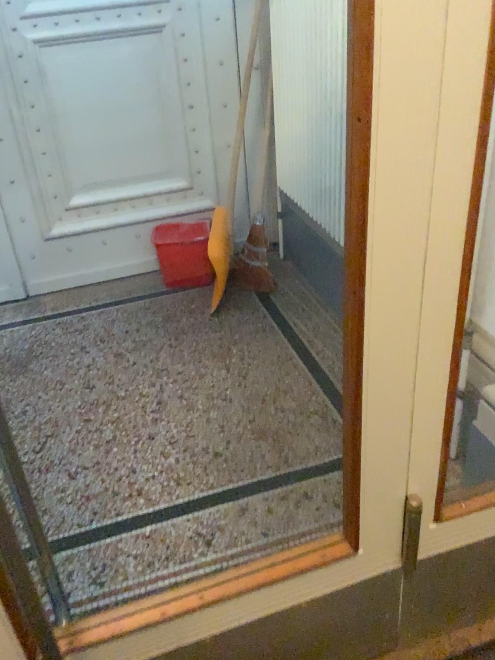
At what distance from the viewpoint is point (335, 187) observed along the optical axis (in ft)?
8.31

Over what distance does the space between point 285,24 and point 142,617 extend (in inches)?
85.4

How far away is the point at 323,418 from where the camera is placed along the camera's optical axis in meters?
2.24

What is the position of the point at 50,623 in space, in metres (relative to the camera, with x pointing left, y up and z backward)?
(0.49, -0.73, -1.57)

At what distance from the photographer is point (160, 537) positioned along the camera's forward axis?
1.84 metres

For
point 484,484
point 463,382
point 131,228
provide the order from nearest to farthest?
point 484,484, point 463,382, point 131,228

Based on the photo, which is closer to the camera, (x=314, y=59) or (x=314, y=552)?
(x=314, y=552)

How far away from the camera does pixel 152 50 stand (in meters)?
2.83

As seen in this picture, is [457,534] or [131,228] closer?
[457,534]

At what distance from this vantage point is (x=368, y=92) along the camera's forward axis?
2.58 feet

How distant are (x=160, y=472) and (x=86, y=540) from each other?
1.08 ft

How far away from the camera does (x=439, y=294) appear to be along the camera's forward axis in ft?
3.23

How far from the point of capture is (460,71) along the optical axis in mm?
801

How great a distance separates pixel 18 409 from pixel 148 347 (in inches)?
23.7

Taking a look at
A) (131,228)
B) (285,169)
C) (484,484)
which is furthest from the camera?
(131,228)

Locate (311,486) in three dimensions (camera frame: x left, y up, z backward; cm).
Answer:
(-20, -49, -197)

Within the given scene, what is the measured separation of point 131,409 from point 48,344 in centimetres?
67

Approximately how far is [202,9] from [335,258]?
1278 mm

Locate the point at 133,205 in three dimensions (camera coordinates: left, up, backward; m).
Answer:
(0.56, 0.61, -3.09)

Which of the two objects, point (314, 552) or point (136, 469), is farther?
point (136, 469)

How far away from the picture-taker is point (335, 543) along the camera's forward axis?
127 cm

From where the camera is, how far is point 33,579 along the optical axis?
1.28 m

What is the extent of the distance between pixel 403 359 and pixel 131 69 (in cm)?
233
